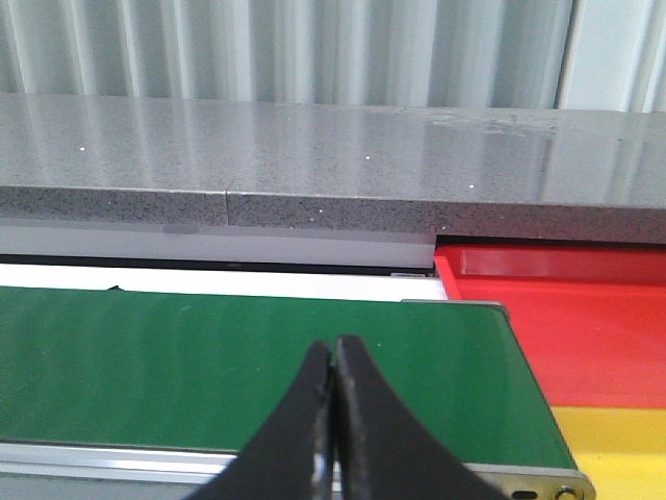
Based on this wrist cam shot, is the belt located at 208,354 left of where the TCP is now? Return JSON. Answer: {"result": true}
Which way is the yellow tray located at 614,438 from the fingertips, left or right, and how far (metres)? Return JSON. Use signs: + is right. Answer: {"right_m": 0.181}
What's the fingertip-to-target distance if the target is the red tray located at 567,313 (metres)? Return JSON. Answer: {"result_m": 0.447}
